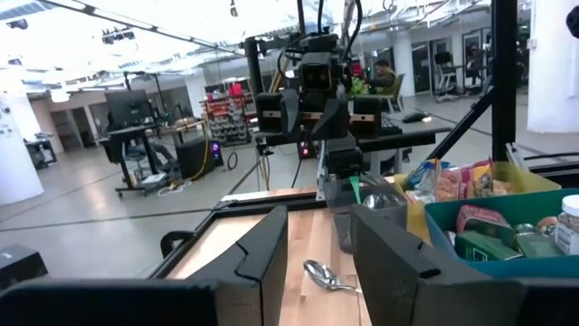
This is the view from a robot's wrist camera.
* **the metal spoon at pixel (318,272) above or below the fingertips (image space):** below
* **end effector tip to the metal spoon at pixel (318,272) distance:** 41 cm
